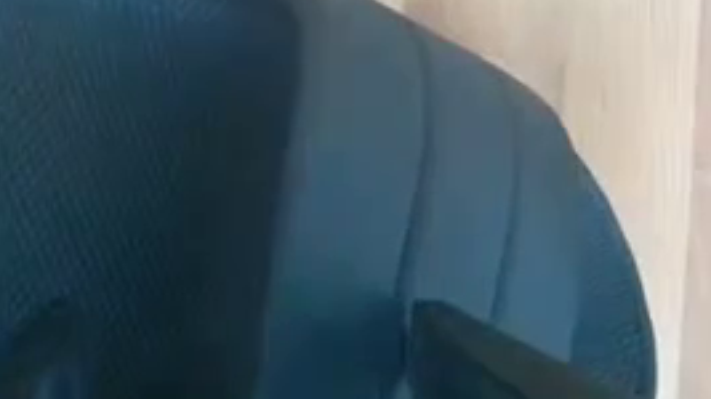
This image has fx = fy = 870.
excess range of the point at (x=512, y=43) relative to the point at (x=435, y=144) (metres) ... 0.063
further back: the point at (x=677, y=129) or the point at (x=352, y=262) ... point at (x=677, y=129)
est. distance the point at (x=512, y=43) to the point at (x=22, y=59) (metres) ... 0.113
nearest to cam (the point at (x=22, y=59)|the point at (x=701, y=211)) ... point at (x=22, y=59)
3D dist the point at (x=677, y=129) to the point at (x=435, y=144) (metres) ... 0.117
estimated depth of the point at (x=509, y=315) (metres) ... 0.142
